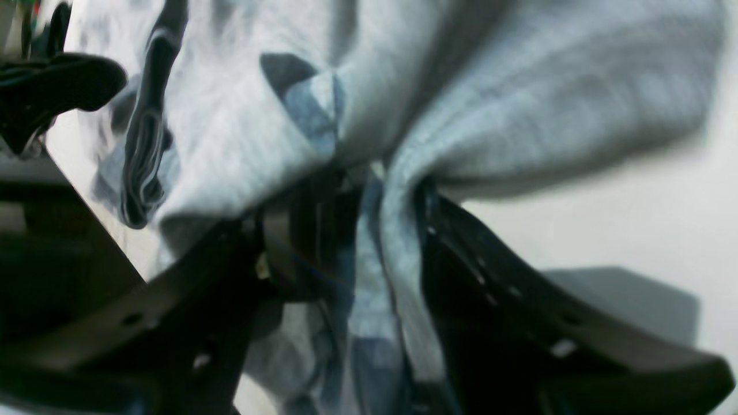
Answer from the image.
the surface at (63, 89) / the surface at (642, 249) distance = 0.332 meters.
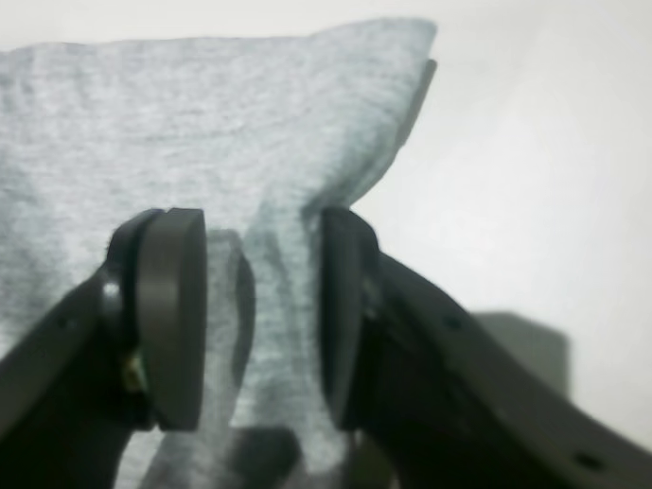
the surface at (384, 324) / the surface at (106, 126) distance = 0.104 meters.
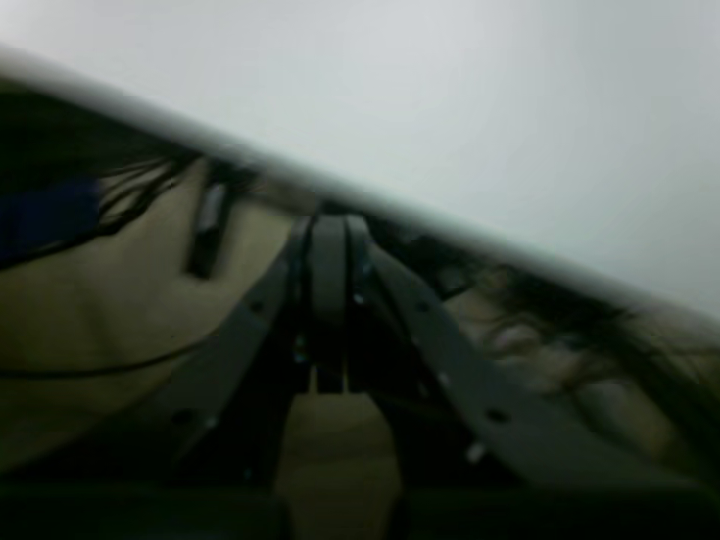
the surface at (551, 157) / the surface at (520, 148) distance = 0.011 meters.
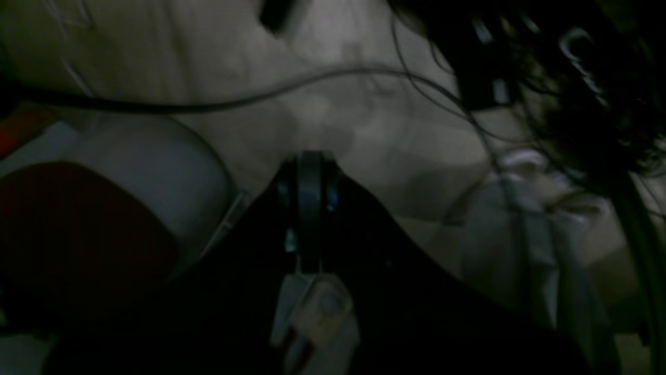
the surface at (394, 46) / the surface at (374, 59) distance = 0.016 meters.
